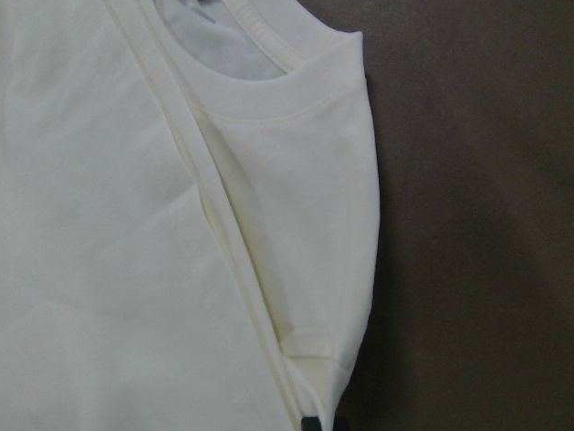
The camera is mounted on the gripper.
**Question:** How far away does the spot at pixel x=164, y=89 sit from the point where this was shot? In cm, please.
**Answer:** 22.9 cm.

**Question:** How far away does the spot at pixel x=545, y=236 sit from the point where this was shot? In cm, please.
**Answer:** 17.0 cm.

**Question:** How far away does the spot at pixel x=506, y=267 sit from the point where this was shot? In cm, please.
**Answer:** 17.4 cm.

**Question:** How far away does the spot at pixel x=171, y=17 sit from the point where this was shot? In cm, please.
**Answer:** 23.1 cm.

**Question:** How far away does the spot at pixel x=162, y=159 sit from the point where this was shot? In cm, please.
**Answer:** 22.6 cm.

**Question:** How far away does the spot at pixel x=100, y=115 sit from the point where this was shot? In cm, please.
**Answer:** 24.2 cm.

